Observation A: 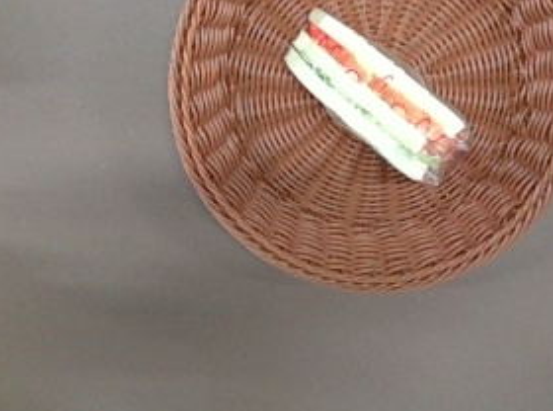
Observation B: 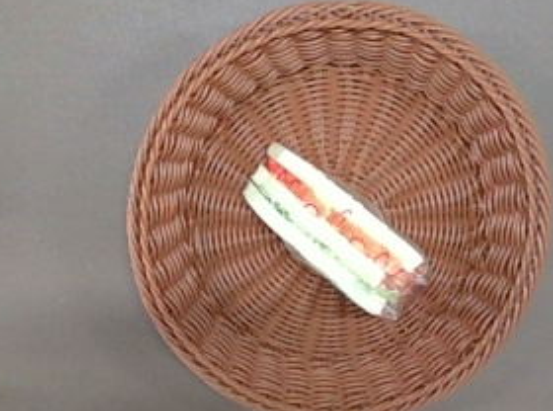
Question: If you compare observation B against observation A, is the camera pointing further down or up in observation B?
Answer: Up.

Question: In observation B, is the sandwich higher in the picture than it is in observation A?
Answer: No.

